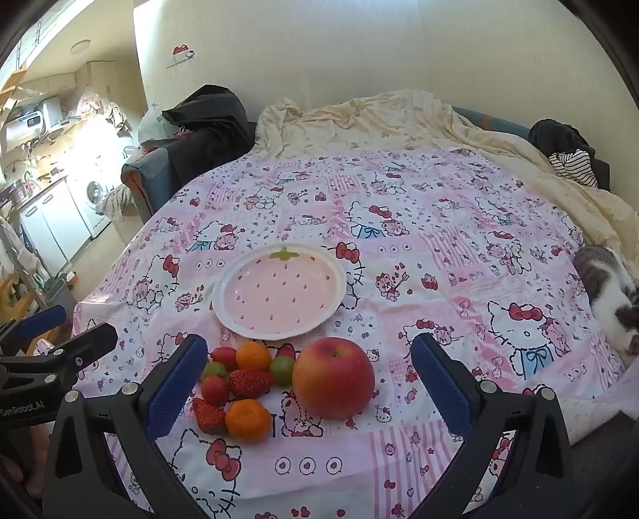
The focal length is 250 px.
est. distance the surface at (213, 302) to the surface at (238, 273) ... 8 cm
line length the surface at (114, 195) to the surface at (503, 360) ... 120 cm
the surface at (115, 292) ↔ the surface at (421, 212) distance ... 66 cm
